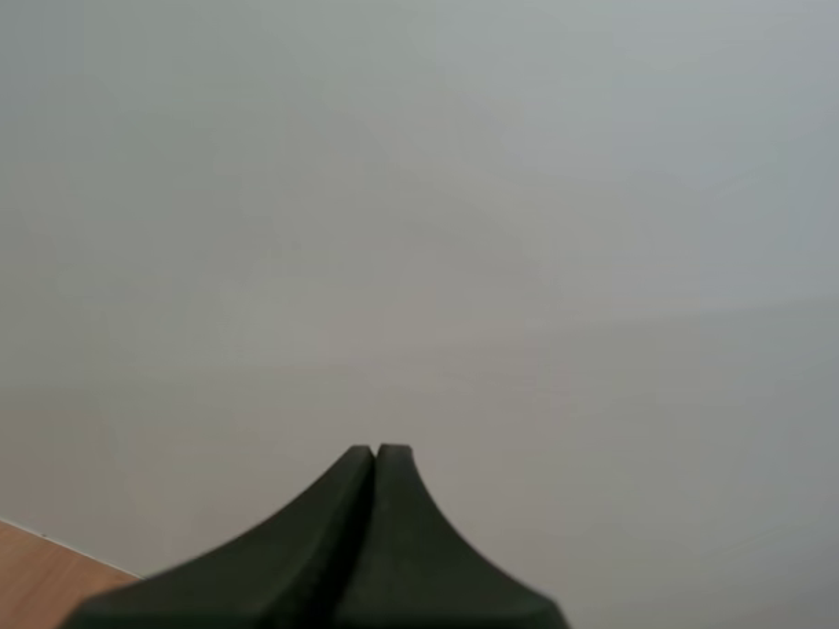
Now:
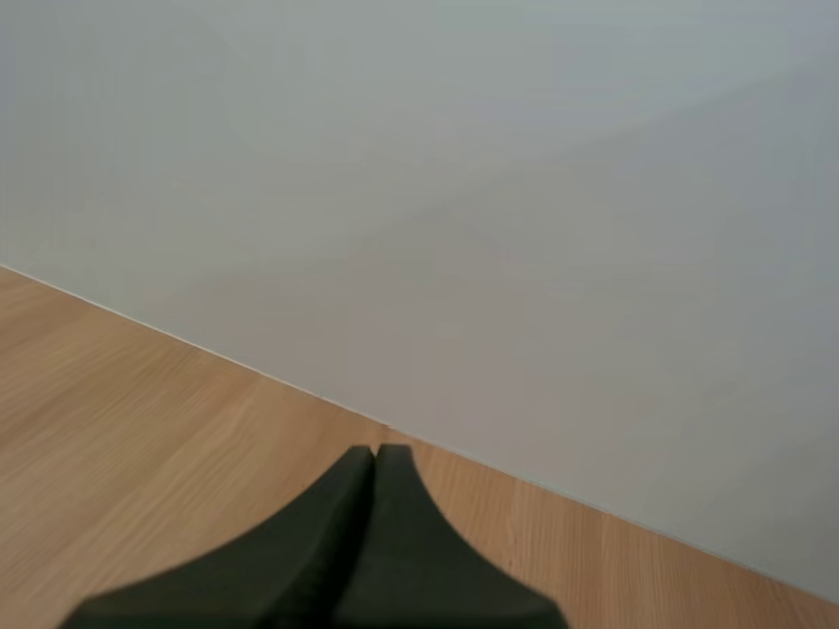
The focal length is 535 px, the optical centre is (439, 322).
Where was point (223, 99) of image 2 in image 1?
out of view
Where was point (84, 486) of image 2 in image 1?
out of view
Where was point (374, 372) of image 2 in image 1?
[101, 531]
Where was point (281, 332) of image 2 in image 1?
out of view
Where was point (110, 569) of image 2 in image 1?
out of view
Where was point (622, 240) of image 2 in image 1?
hidden
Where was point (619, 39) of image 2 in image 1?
[324, 283]
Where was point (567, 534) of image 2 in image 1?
out of view
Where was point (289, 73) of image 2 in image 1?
out of view
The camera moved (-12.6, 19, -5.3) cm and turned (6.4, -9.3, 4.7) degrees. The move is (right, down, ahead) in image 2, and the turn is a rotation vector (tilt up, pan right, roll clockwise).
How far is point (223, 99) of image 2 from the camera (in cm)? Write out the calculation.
In image 1: out of view, so can't triangulate
Depth ≈ 41.4 cm
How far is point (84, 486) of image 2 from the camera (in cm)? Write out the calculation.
In image 1: out of view, so can't triangulate
Depth ≈ 37.3 cm
